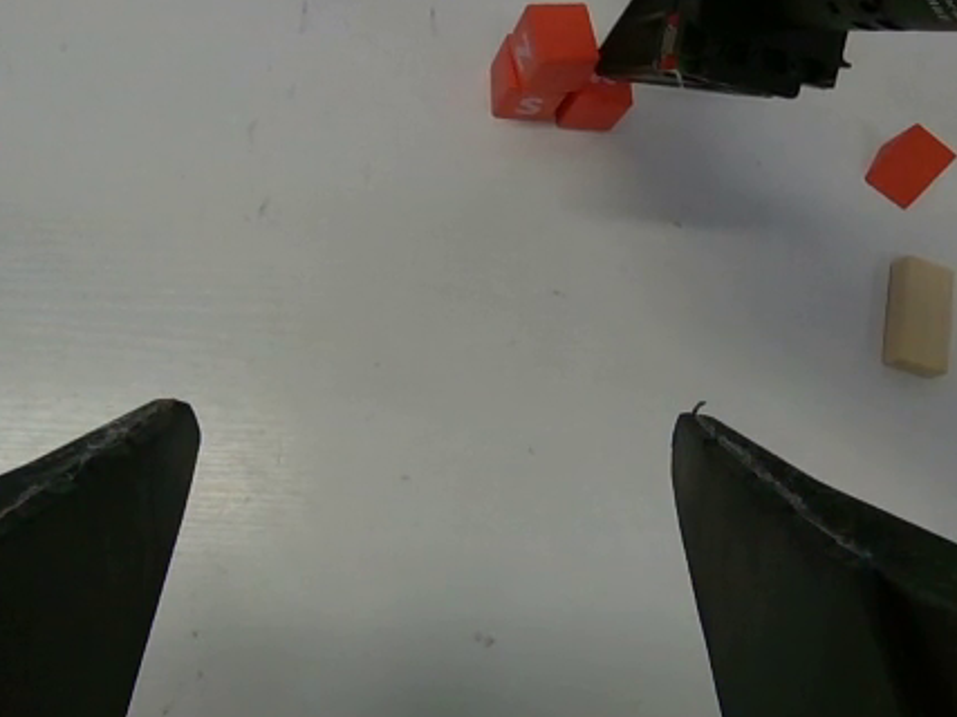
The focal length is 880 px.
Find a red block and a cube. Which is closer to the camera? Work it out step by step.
Red block: at (590, 108), depth ≈ 42.4 cm
Cube: at (915, 157), depth ≈ 47.3 cm
Compare the depths: 42.4 < 47.3
Closer to the camera: red block
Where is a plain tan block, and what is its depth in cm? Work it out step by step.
Pixel: (920, 287)
Edge pixels: (888, 315), (951, 320)
Size in pixels = √((951 - 888)² + (320 - 315)²) = 63 px
Actual size ≈ 3.4 cm
Distance from the camera = focal length · actual size / size in pixels = 880 · 3.4 / 63 = 47.5 cm
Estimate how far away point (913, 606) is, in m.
0.07
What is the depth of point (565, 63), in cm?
38.7
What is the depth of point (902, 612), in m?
0.07
